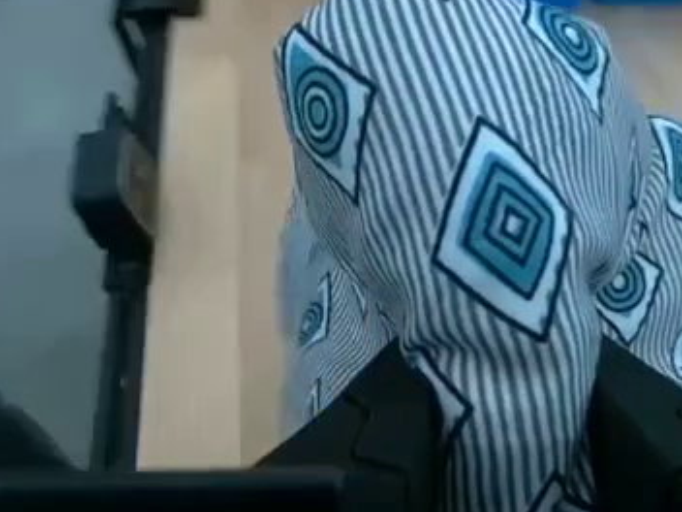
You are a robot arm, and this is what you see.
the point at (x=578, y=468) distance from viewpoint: 79 mm
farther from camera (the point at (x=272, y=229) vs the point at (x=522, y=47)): The point at (x=272, y=229)
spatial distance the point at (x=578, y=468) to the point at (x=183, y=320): 279 mm
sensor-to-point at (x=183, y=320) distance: 335 mm
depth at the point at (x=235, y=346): 328 mm
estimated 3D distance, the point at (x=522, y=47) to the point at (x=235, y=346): 269 mm
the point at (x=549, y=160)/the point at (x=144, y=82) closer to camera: The point at (x=549, y=160)
